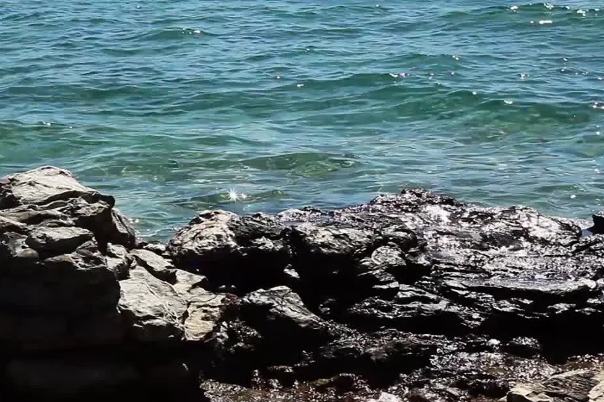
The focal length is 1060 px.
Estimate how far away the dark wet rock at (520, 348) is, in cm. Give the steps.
Edges: (503, 346), (541, 349)
Actual size ≈ 33.3 cm
Size in pixels = √((541 - 503)² + (349 - 346)²) = 38 px
Distance = focal length · actual size / size in pixels = 1060 · 33.3 / 38 = 928.9 cm
